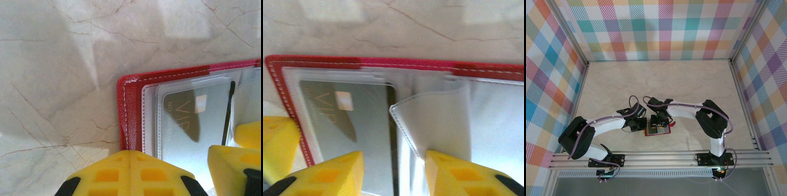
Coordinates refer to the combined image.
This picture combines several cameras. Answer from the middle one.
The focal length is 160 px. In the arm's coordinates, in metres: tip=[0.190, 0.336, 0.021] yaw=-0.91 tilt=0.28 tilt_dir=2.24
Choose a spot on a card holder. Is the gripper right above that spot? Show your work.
Card holder: at (405, 62)
Going straight down, the gripper lands at: (396, 151)
Gap right in the image ≈ 0.004 m
Gap up in the image ≈ 0.055 m
Image right, in the arm's axes = (cos(yaw), sin(yaw)) = (cos(-0.91), sin(-0.91)) = (0.614, -0.790)
Image up, in the arm's axes = (-sin(yaw), cos(yaw)) = (0.790, 0.614)
Move = gap right × image right + gap up × image up = 0.004 × (0.614, -0.790) + 0.055 × (0.790, 0.614) = (0.046, 0.031) m
New position = tip + move = (0.190, 0.336) + (0.046, 0.031) = (0.236, 0.367) m
Length of the move = √(0.046² + 0.031²) = 0.055 m
Lined up (within 0.02 m)? 0.055 ≥ 0.02, so no
